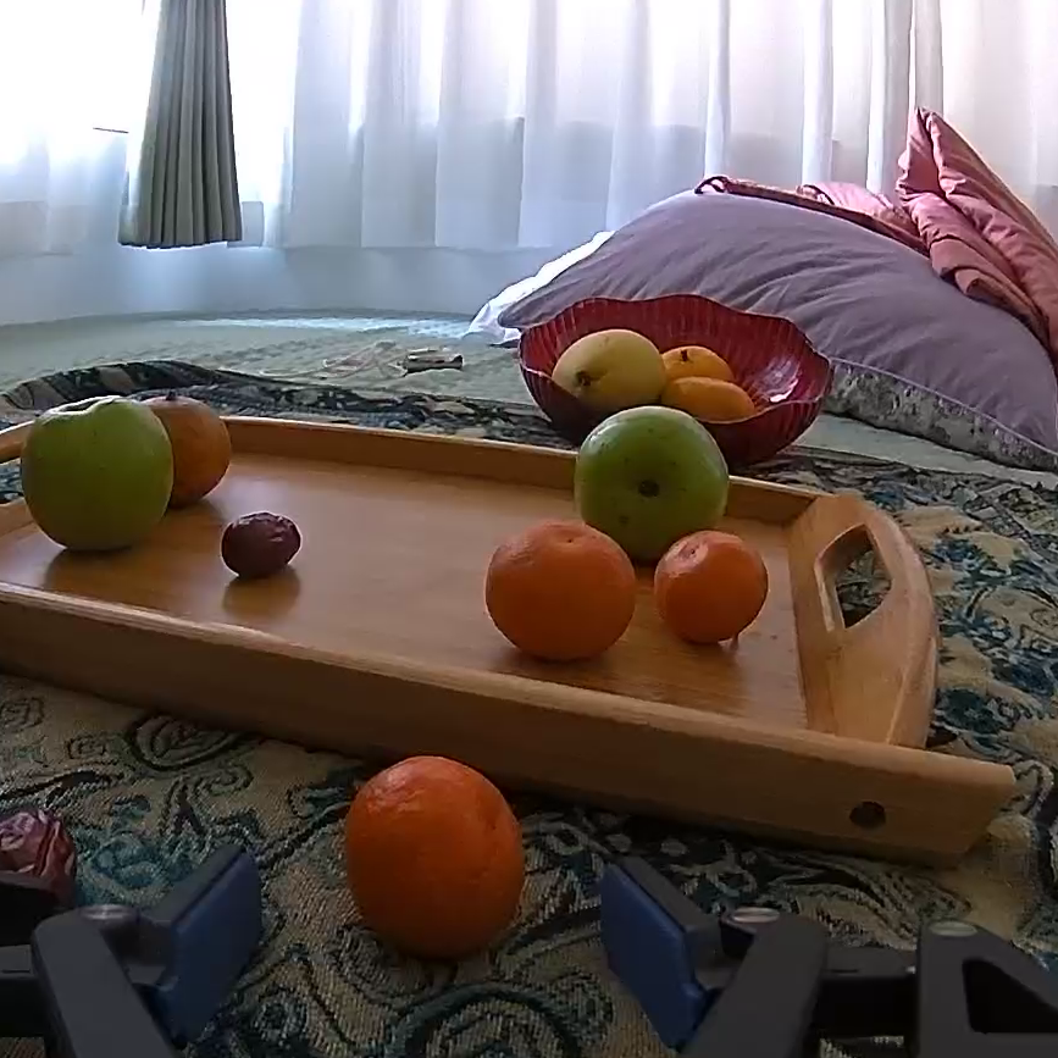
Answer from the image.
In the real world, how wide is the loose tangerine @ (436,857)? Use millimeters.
30 millimeters
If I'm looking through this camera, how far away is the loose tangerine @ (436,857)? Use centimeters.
14.4 centimeters
